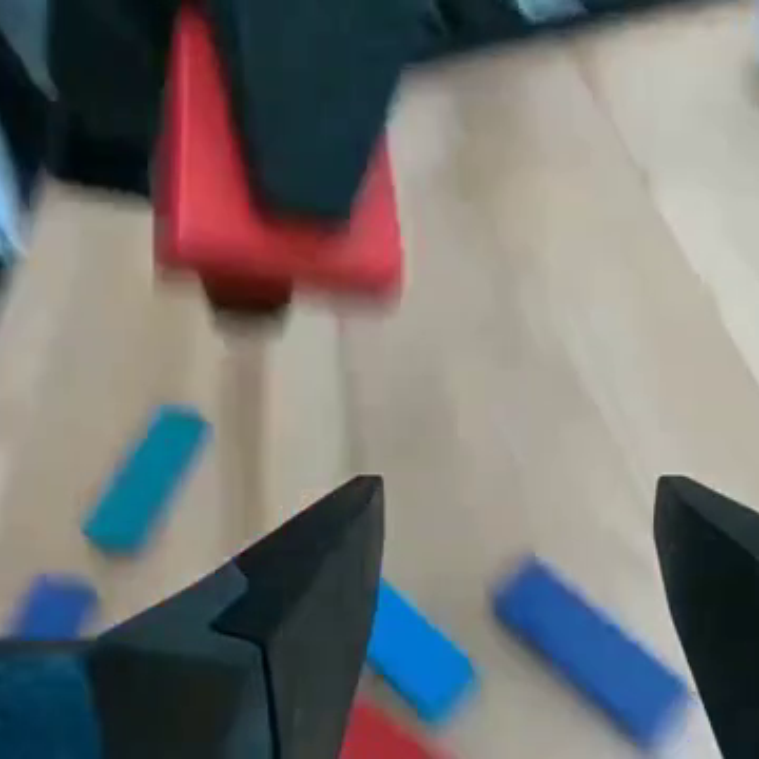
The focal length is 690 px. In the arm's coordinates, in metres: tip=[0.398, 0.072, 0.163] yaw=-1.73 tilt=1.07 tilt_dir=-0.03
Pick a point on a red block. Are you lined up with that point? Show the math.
Red block: pixel (224, 241)
Spot straight below the gripper: (592, 739)
Offset right in the picture ~ -0.025 m
Offset up in the picture ~ 0.006 m
Picture right, in the arm's axes = (cos(yaw), sin(yaw)) = (cos(-1.73), sin(-1.73)) = (-0.159, -0.987)
Picture up, in the arm's axes = (-sin(yaw), cos(yaw)) = (0.987, -0.159)
Move = offset right * picture right + offset up * picture up = -0.025 * (-0.159, -0.987) + 0.006 * (0.987, -0.159) = (0.010, 0.024) m
Goal = tip + move = (0.398, 0.072) + (0.010, 0.024) = (0.408, 0.096) m
Distance to move = sqrt(0.010**2 + 0.024**2) = 0.026 m
Lined up (within 0.02 m)? 0.026 >= 0.02, so no
